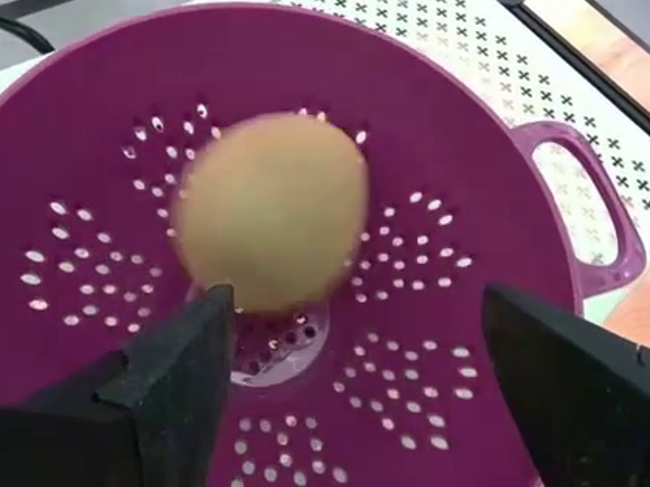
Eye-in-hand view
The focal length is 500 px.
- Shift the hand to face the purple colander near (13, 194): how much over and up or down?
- 3.3 inches left and 0.7 inches up.
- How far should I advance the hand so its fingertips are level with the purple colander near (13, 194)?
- 0.8 inches.
